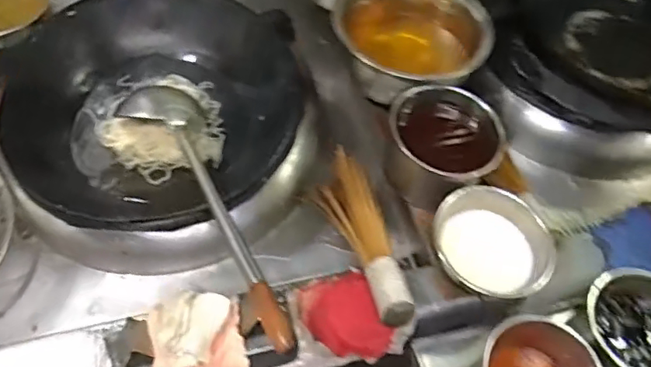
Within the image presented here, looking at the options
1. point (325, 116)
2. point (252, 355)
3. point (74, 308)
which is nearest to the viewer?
point (252, 355)

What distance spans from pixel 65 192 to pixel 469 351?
0.61 meters

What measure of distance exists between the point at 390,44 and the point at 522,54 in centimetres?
24.2

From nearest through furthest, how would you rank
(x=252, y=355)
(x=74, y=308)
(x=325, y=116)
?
(x=252, y=355)
(x=74, y=308)
(x=325, y=116)

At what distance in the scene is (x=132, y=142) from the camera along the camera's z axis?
87.6cm

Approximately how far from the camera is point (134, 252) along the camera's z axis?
82.3 centimetres

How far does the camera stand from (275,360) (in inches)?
30.28

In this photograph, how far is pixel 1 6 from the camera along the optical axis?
1.04 m

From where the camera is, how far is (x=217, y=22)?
99.4 centimetres

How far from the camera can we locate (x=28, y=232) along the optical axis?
0.89m

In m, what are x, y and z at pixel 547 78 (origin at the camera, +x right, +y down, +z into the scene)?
(0.397, -0.188, 1.016)

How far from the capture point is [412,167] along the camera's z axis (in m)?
0.90

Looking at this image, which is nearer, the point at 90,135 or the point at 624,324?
the point at 624,324

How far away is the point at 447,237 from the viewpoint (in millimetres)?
816

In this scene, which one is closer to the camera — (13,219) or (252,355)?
(252,355)

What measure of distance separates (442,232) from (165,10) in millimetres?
583

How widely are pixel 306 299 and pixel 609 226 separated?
51.5cm

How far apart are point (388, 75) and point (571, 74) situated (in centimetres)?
33.1

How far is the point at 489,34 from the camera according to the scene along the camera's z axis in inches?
36.47

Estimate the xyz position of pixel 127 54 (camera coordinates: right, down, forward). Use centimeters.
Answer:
(-32.7, -21.2, 93.9)

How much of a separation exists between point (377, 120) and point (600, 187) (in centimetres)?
44.7

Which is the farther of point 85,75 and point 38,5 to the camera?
point 38,5

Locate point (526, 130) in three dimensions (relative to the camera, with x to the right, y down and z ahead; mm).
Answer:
(406, -107, 1148)
